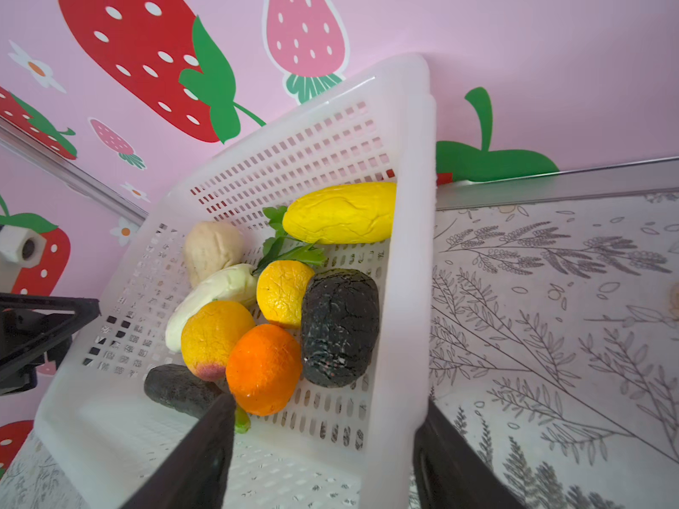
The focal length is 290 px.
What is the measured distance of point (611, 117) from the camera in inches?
7.16

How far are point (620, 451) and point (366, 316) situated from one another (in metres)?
0.12

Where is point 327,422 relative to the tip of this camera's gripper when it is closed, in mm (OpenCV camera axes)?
(-2, 61, 106)

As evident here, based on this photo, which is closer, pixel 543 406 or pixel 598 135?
pixel 543 406

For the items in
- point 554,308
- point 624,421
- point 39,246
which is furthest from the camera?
point 39,246

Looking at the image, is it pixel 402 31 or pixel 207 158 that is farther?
pixel 207 158

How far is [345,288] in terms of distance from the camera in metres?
0.18

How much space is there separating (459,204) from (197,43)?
0.26m

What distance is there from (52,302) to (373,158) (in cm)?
28.3

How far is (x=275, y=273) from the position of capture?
23.0cm

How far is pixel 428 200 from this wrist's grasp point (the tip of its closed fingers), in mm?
84

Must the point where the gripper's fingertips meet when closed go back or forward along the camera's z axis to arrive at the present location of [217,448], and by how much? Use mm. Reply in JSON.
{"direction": "back", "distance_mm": 17}

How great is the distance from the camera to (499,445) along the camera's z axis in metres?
0.15

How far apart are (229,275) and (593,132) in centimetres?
30.5

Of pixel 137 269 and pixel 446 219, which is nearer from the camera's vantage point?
pixel 446 219

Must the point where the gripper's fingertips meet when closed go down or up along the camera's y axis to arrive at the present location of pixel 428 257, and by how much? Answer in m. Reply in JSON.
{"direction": "up", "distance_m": 0.047}

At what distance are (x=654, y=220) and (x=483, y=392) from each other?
5.06 inches

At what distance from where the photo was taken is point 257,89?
0.839 feet

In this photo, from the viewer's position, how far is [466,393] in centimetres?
17.3

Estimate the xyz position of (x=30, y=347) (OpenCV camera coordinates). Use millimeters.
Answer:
(-236, 66, 205)

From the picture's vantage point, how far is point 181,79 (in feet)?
0.91

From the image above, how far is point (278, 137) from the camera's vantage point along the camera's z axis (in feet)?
0.81

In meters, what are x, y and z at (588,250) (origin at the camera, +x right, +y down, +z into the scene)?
(0.145, -0.003, 0.176)

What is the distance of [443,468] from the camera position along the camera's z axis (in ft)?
0.23

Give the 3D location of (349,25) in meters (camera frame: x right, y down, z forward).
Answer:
(0.006, -0.142, 0.187)

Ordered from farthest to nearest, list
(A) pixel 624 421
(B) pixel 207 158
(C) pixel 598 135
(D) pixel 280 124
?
(B) pixel 207 158
(D) pixel 280 124
(C) pixel 598 135
(A) pixel 624 421

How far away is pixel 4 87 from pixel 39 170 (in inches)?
7.55
